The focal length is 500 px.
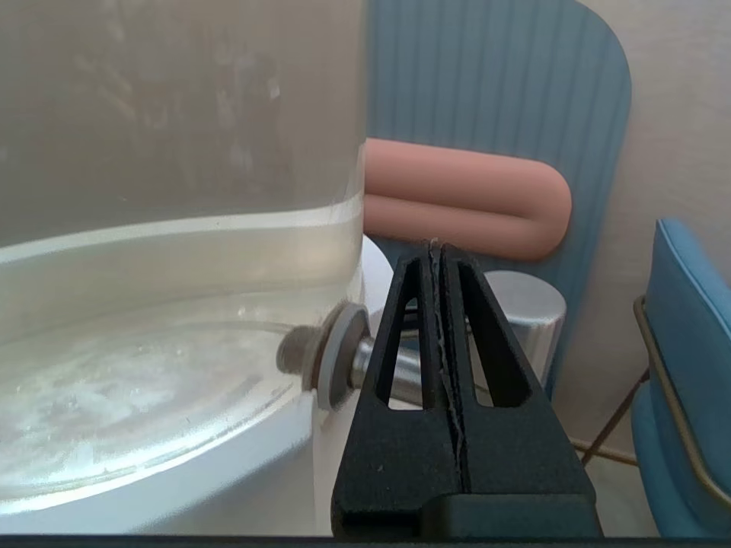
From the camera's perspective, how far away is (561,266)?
43.62 inches

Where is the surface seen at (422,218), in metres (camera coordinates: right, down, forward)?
(0.131, -0.124, 1.123)

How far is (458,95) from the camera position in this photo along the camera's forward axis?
1020mm

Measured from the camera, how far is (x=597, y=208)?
3.369 feet

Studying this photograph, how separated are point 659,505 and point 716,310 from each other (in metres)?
0.422

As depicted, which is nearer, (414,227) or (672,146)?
(672,146)

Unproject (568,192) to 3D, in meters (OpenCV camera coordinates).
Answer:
(0.421, -0.169, 1.013)

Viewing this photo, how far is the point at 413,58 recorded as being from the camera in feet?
3.350

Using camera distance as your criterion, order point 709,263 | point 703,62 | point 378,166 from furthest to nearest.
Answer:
point 378,166 → point 703,62 → point 709,263

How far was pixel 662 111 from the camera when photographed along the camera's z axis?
921 millimetres

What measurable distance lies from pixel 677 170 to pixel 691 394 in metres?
0.495

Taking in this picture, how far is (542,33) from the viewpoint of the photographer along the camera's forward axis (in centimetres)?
92.1

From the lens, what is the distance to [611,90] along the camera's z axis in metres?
0.923

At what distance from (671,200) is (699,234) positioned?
0.095 m

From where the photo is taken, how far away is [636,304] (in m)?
0.953

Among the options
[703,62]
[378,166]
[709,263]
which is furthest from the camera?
[378,166]

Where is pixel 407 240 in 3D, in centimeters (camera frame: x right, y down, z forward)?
(10.0, -7.8, 115.9)

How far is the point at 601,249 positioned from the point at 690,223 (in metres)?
0.176

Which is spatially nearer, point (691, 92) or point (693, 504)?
point (693, 504)

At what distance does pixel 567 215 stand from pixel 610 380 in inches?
18.41

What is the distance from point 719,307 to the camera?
579mm

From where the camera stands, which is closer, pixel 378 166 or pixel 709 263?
pixel 709 263

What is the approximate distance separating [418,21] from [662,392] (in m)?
0.819
